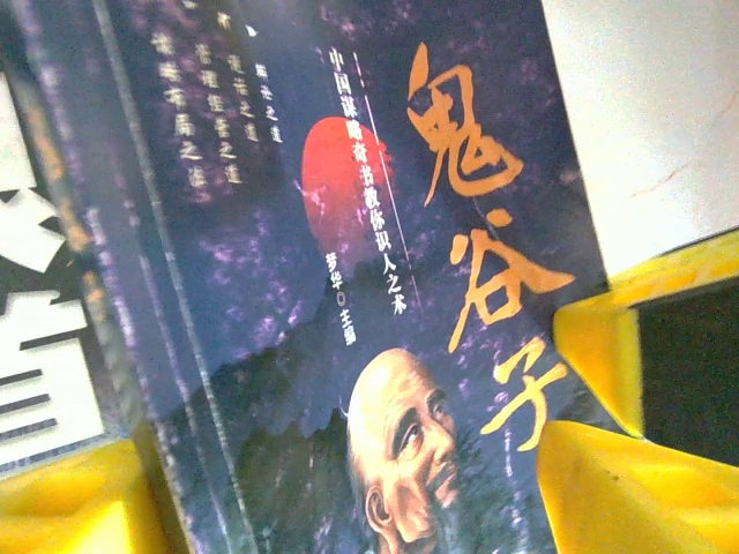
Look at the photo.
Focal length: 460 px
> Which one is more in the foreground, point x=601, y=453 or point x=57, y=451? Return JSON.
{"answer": "point x=601, y=453"}
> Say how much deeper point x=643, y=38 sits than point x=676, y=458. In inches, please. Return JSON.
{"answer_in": 4.1}
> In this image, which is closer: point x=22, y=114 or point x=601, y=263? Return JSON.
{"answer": "point x=22, y=114"}
